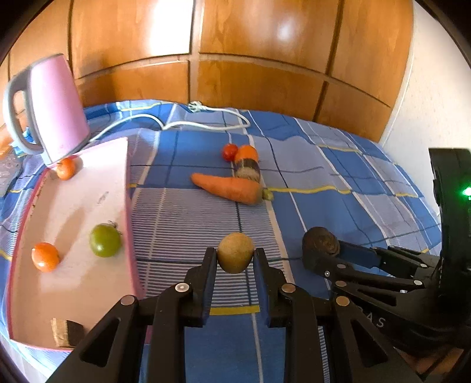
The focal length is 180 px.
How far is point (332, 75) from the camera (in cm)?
37.6
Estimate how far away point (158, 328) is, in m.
0.05
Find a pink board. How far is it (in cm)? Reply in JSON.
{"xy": [88, 188], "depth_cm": 20.0}
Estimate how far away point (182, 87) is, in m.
0.39
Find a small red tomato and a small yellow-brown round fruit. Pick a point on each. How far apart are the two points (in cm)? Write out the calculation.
Small red tomato: at (229, 152), depth ≈ 27.2 cm
Small yellow-brown round fruit: at (235, 255), depth ≈ 11.2 cm
Difference across the image ≈ 11.5 cm
Depth difference = 27.2 - 11.2 = 16.0 cm
Distance = √(difference across the image² + depth difference²) = √(11.5² + 16.0²) = 19.7 cm
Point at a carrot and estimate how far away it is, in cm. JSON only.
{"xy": [228, 188], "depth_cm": 21.0}
